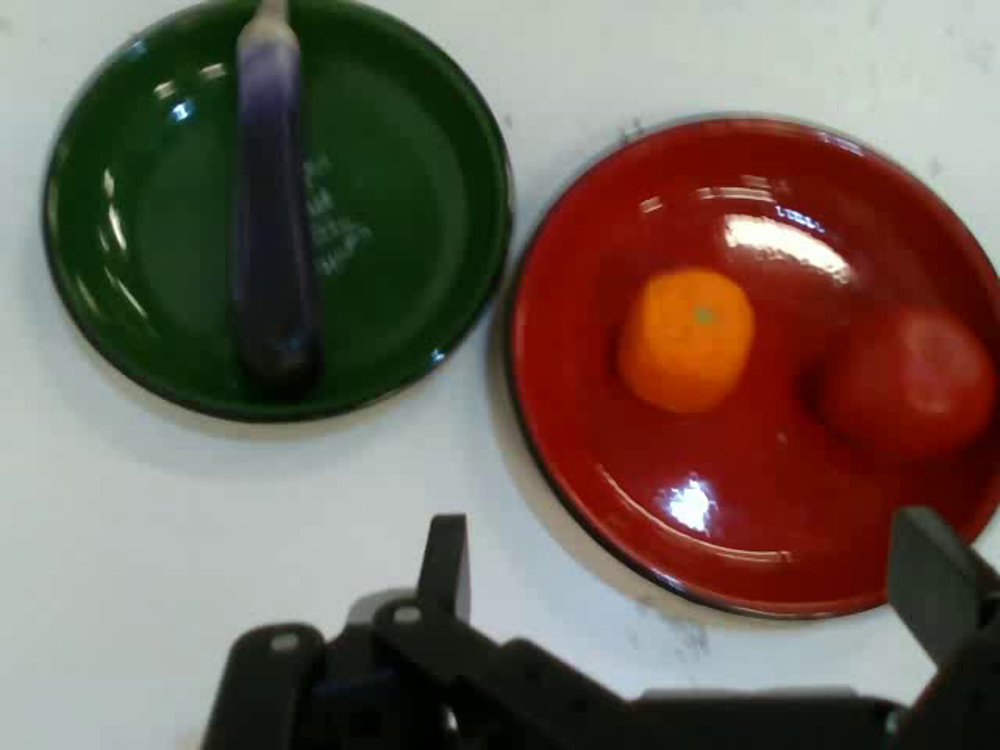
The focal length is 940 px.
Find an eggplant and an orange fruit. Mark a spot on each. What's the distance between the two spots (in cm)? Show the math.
Eggplant: pixel (277, 217), depth ≈ 43.6 cm
Orange fruit: pixel (688, 338), depth ≈ 42.0 cm
Offset in the image plane ≈ 19.4 cm
Depth offset = 43.6 - 42.0 = 1.6 cm
Total distance = sqrt(offset in the image plane^2 + depth offset^2) = sqrt(19.4^2 + 1.6^2) = 19.5 cm
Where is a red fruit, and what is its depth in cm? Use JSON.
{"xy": [911, 380], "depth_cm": 41.9}
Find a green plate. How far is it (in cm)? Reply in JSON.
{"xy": [422, 266], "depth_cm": 47.1}
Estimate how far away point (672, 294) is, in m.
0.425
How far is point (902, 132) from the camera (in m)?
0.512
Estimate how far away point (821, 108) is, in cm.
51.4
